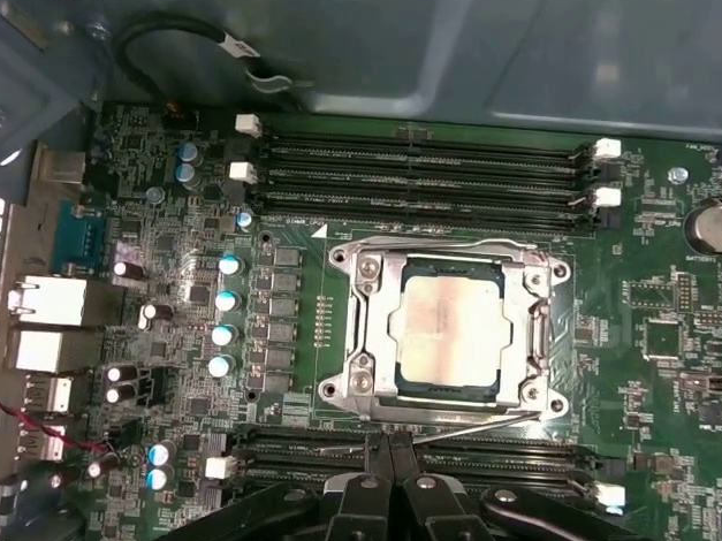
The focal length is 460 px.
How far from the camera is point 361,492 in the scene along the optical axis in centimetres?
10.3

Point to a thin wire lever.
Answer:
(485, 426)

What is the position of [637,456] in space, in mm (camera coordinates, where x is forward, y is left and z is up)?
(185, -113, -76)

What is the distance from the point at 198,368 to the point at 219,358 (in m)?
0.015

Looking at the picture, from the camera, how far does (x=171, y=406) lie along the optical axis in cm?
18.6

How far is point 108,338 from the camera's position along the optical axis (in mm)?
189

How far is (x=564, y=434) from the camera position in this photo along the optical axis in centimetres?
18.6

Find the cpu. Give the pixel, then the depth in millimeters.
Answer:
(447, 330), 183 millimeters

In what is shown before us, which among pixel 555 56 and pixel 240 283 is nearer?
pixel 555 56

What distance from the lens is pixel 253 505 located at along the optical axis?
96mm

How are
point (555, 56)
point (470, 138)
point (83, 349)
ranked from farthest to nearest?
point (470, 138) → point (83, 349) → point (555, 56)

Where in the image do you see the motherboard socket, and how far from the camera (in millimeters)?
(364, 338), 185 millimeters

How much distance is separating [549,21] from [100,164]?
0.569 ft

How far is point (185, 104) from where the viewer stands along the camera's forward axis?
201 mm

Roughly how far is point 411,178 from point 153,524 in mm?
177

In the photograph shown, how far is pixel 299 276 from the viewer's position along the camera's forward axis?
193 mm

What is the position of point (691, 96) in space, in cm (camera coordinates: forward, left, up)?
(17.1, -12.5, 6.6)

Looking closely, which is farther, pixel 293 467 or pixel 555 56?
pixel 293 467

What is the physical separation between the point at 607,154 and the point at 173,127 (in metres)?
0.183

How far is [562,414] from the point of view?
186 mm
